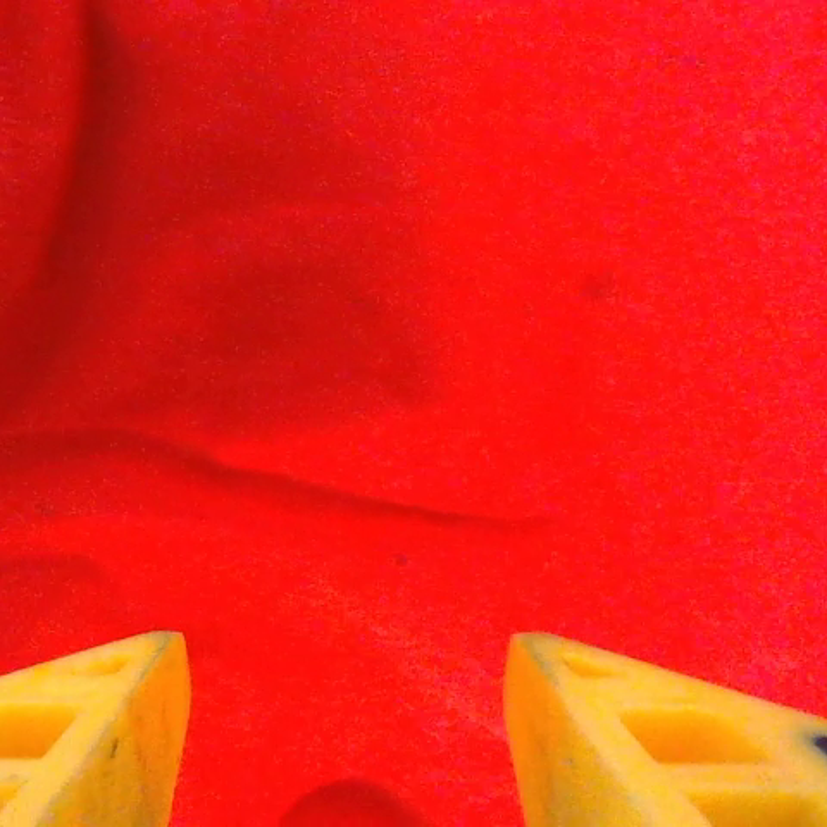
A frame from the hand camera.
Q: Would a 1 inch advance of the TCP along its approach vector fall short of the red cloth at x=347, y=343?
A: yep
